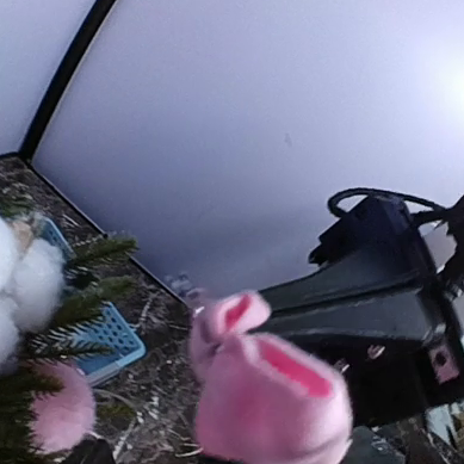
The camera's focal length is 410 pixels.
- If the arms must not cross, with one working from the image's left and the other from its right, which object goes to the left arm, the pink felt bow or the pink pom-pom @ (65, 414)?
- the pink pom-pom
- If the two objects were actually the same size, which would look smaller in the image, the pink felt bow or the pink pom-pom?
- the pink pom-pom
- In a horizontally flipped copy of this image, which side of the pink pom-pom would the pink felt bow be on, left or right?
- left
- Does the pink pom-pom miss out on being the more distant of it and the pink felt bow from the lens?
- no
